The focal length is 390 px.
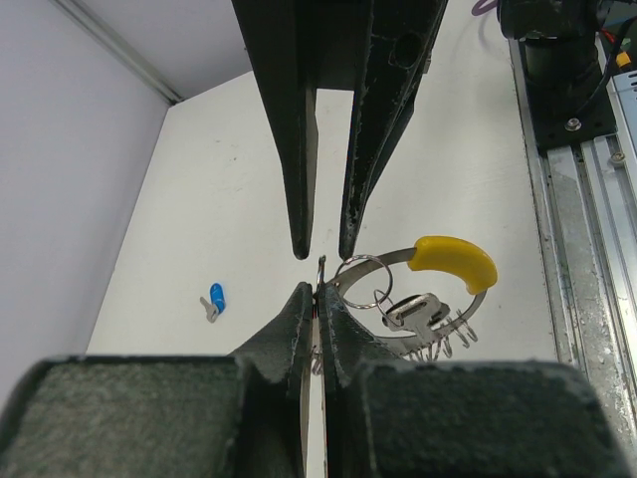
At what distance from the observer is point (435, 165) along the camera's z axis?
1.529ft

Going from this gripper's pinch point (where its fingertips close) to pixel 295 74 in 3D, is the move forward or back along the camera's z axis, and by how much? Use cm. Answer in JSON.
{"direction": "back", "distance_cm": 3.1}

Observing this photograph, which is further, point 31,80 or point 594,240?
point 31,80

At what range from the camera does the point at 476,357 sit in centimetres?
35.7

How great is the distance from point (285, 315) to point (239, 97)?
0.733 m

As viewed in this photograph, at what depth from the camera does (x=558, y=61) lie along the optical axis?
38.7 cm

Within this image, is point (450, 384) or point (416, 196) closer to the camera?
point (450, 384)

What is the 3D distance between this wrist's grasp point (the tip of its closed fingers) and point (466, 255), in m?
0.070

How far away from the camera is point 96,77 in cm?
77.6

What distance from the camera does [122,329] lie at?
640mm

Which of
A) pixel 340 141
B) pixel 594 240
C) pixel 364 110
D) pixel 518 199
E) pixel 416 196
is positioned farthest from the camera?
pixel 340 141

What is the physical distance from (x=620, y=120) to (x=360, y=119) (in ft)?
1.291

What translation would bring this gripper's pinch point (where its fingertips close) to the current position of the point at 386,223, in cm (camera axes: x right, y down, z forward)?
(8.1, -4.1, 31.7)

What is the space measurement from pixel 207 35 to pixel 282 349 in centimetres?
86.0

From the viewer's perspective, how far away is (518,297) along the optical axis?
0.360 metres

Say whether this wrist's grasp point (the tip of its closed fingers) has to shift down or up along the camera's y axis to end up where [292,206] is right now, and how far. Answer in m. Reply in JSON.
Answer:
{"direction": "up", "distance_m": 0.031}

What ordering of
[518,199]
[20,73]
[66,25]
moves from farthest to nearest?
[66,25]
[20,73]
[518,199]

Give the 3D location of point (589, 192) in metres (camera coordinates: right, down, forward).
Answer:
(0.260, -0.048, 0.371)

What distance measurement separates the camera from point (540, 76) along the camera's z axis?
1.352 ft

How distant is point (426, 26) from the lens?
0.106 metres

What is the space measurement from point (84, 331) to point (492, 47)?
77.6 centimetres

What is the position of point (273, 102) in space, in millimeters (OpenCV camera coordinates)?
(-15, -45, 124)

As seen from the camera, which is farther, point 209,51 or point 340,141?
point 209,51

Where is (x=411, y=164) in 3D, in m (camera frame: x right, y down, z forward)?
(0.115, -0.097, 0.484)

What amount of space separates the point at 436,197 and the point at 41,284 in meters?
0.636

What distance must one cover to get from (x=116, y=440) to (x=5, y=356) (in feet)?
2.416

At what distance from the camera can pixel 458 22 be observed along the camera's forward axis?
0.546 meters
